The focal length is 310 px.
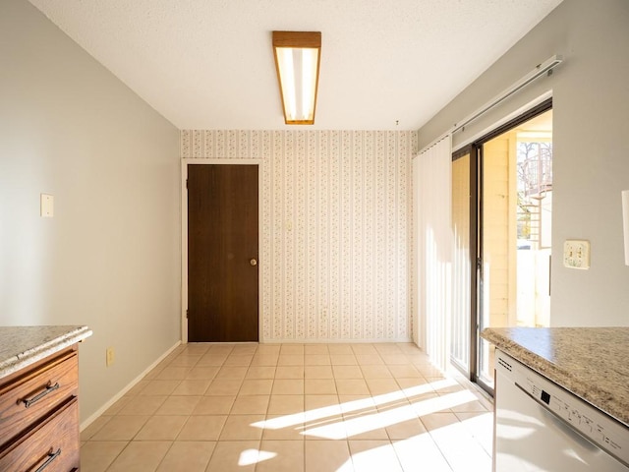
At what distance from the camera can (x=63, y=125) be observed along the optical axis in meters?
1.84

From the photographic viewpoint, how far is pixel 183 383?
2627 mm

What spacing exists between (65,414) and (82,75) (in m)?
1.98

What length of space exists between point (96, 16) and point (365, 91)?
1844 mm

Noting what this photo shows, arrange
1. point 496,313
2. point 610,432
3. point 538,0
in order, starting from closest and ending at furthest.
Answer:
1. point 610,432
2. point 538,0
3. point 496,313

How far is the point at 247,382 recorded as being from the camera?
2.65 metres

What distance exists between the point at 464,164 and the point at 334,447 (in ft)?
7.96

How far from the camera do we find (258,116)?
3.16m

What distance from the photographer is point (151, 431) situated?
198 centimetres

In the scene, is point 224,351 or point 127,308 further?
point 224,351

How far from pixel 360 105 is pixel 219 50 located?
134cm

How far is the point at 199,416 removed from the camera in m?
2.14

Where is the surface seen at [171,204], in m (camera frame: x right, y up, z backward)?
(-1.55, 0.35, -3.36)

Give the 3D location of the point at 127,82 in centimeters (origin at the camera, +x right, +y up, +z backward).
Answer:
(-149, 122, -246)

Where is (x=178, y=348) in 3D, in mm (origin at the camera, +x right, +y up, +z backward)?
(-1508, -1247, -3439)

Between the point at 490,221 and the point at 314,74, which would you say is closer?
the point at 314,74

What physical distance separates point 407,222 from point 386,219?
242 millimetres

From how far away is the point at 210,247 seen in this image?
3.59m

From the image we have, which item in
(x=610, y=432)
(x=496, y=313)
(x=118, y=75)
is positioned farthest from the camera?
(x=496, y=313)

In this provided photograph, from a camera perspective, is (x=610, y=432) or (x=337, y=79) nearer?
(x=610, y=432)

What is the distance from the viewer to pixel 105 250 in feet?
7.29

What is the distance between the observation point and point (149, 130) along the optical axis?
114 inches

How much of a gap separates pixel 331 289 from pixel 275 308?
26.9 inches
